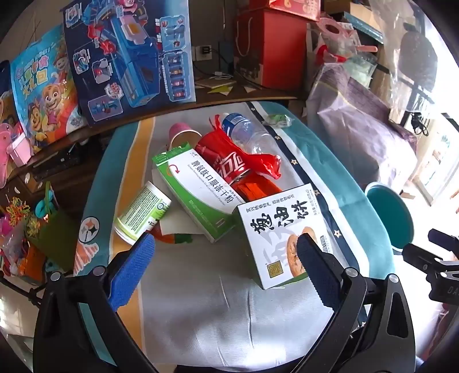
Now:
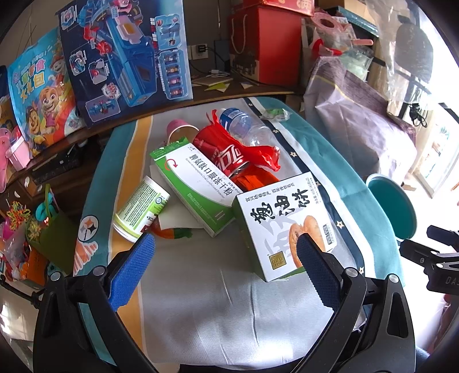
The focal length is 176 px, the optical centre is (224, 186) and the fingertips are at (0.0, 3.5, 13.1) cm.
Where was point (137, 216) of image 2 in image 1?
[139, 221]
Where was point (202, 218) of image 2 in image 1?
[202, 224]
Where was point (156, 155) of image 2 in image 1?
[159, 160]
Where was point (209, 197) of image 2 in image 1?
[210, 204]
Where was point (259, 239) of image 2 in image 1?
[258, 249]
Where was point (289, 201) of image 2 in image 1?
[289, 212]
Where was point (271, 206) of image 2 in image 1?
[271, 217]
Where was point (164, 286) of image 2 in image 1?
[163, 289]
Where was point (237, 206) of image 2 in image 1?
[238, 215]
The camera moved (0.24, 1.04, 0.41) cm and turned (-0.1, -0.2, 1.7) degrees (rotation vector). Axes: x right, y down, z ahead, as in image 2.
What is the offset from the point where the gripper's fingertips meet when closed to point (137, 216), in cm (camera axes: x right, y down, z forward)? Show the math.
In image 1: (139, 221)
Lens distortion: too large to triangulate
Estimated depth ≈ 21.5 cm
Right of the camera ≈ -11.6 cm
Down from the camera ≈ 4.0 cm
Offset = (right, down, depth) - fingertips = (-11.6, 4.0, 21.5) - (0.0, 3.5, 13.1) = (-11.6, 0.5, 8.4) cm
Would the fingertips close on that exact spot? no
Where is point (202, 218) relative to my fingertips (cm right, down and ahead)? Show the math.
In image 1: (202, 224)
Lens distortion: small
Corrected for the turn = (202, 224) rotated by (0.1, 0.2, -1.7) degrees = (204, 224)
Parallax in y = 224 - 218 = 6 px, too small to triangulate
Estimated depth ≈ 22.5 cm
Right of the camera = (x - centre x) * depth / focal length = (202 - 224) * 22.5 / 176 = -2.8 cm
Down from the camera = (y - centre y) * depth / focal length = (218 - 186) * 22.5 / 176 = 4.1 cm
Offset = (right, down, depth) - fingertips = (-2.8, 4.1, 22.5) - (0.0, 3.5, 13.1) = (-2.8, 0.6, 9.4) cm
Would the fingertips close on that exact spot? no
